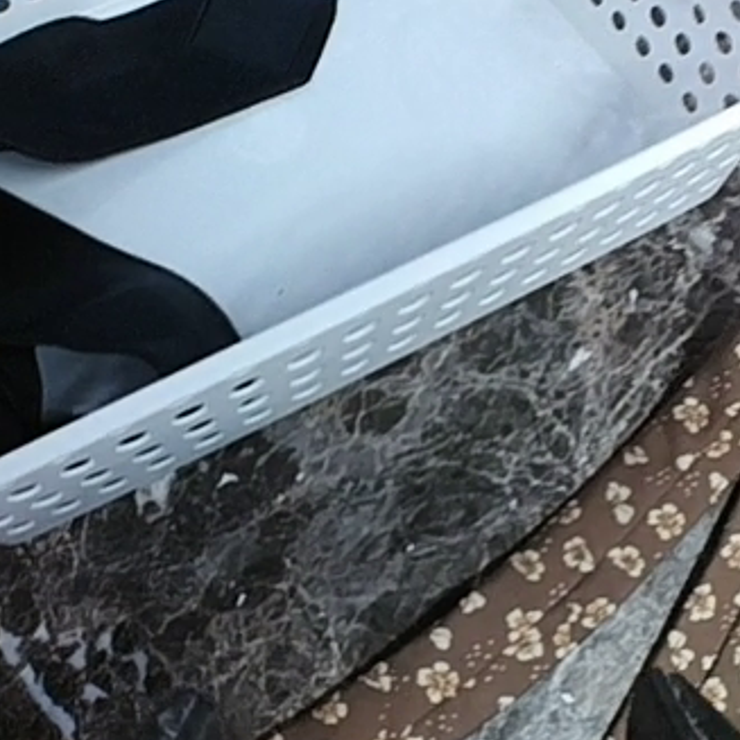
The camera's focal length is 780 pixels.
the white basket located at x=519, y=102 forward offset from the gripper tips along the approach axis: 22 centimetres
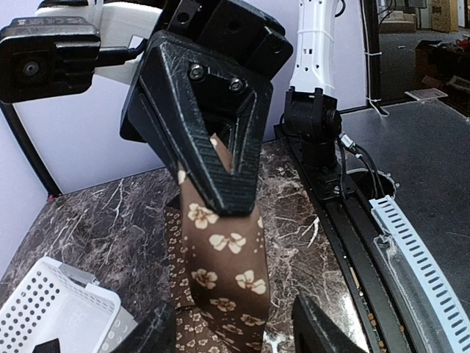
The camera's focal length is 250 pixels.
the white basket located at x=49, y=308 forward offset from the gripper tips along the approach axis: 12 centimetres
